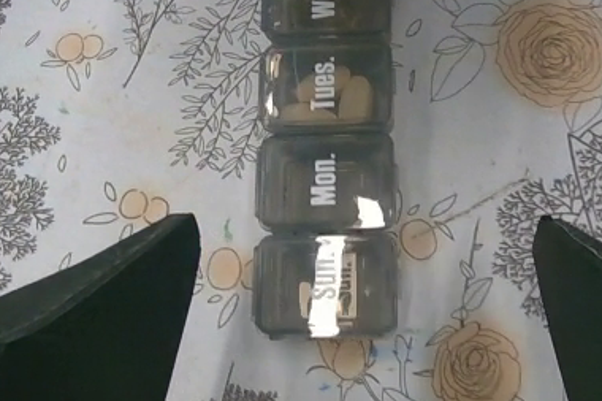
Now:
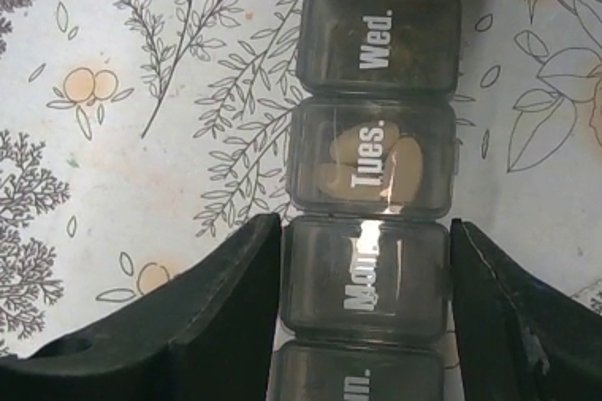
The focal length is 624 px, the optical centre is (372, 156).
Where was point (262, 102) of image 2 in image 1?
[226, 55]
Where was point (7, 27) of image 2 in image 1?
[7, 3]
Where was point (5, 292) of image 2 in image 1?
[1, 221]
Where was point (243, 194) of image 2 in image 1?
[210, 129]
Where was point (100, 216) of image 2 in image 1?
[87, 153]
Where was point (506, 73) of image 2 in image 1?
[426, 25]
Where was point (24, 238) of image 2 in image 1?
[19, 175]
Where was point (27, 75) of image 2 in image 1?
[24, 41]
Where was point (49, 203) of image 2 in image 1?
[42, 145]
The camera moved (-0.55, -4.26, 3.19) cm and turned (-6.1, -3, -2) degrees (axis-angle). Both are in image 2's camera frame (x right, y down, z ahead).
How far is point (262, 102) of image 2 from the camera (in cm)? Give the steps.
Same point in image 1: (226, 55)
Lens distortion: small
Without the rotation = (226, 55) rotated by (6.1, 3, 2) degrees = (262, -18)
Parallax in y = -18 - 102 = -120 px
Pixels from centre = -18 - 156 = -174 px
Depth = (focal length * move down - pixels from centre * move ahead) / parallax = (624 * (-4.26) - (-174) * 3.19) / (-120) = (-2658.24 - (-555.06)) / (-120) = -2103.18 / (-120) = 17.5 cm
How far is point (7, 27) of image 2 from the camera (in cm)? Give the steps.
Same point in image 1: (7, 3)
Lens distortion: small
Without the rotation = (7, 3) rotated by (6.1, 3, 2) degrees = (45, -76)
Parallax in y = -76 - 27 = -103 px
Pixels from centre = -76 - 156 = -232 px
Depth = (focal length * move down - pixels from centre * move ahead) / parallax = (624 * (-4.26) - (-232) * 3.19) / (-103) = (-2658.24 - (-740.08)) / (-103) = -1918.16 / (-103) = 18.6 cm
